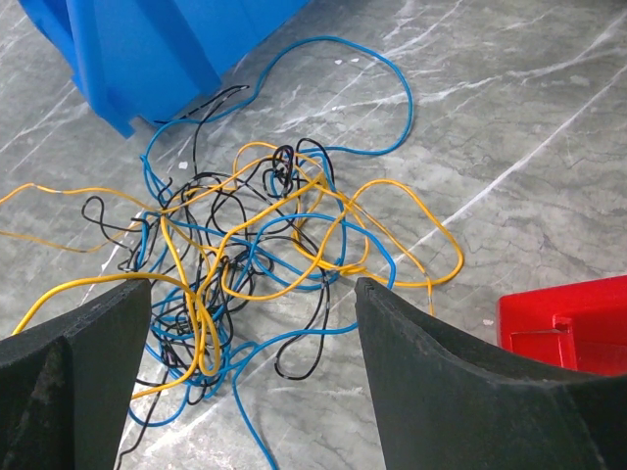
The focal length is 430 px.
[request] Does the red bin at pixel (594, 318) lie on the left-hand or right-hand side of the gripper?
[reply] right
